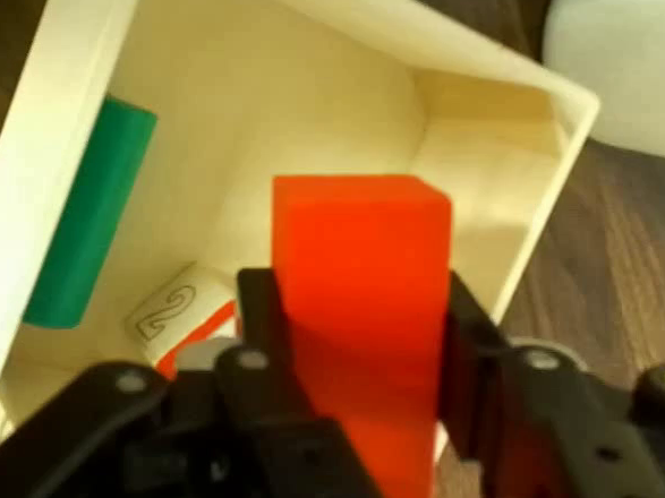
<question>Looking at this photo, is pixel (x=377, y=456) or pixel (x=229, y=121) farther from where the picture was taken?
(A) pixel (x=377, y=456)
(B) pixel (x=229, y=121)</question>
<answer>(B) pixel (x=229, y=121)</answer>
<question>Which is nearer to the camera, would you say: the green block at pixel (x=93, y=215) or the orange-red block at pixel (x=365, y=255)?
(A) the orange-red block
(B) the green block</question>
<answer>(A) the orange-red block</answer>
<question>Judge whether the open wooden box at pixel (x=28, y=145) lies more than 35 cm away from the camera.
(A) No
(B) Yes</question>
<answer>(A) No</answer>
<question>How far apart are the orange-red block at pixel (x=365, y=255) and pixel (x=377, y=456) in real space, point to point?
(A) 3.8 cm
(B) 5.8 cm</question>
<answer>(A) 3.8 cm</answer>
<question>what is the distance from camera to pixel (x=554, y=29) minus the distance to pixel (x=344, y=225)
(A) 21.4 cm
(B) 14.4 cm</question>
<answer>(B) 14.4 cm</answer>
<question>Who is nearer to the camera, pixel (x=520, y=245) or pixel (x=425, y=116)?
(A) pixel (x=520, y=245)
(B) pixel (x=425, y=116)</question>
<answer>(A) pixel (x=520, y=245)</answer>
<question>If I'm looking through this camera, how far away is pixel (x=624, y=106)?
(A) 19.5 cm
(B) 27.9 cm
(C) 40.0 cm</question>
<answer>(B) 27.9 cm</answer>
